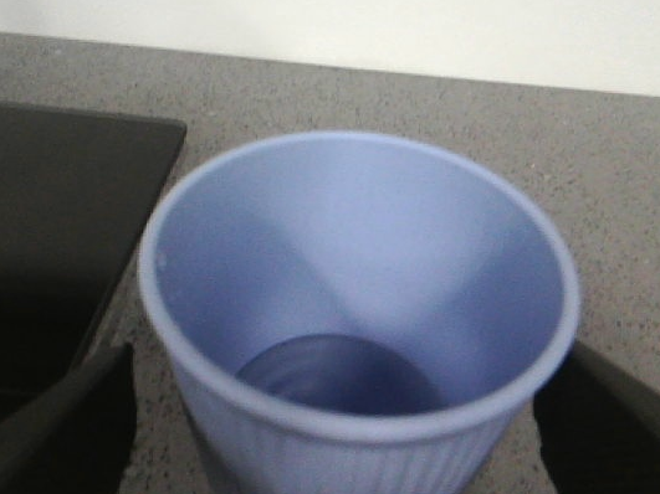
Input: the depth at point (367, 435), in millimeters?
Output: Roughly 89 millimeters
Input: Is point (638, 262) less than 200 millimeters out from the lens? Reply YES or NO.
Output: NO
Input: I'd like the distance from the camera to point (326, 147). (Unit: millimeters)
Output: Roughly 150 millimeters
Input: Identify whichever of point (200, 399) and point (516, 426) lies farther from the camera.
Output: Point (516, 426)
Input: how far between point (367, 435) and point (200, 399)
(Unit: millimeters)
Output: Roughly 29 millimeters
Input: farther from camera: point (318, 359) than point (206, 197)? Reply YES or NO.
Output: YES
Input: Can you measure point (516, 426) to point (206, 197), in millimeters?
Output: Roughly 147 millimeters
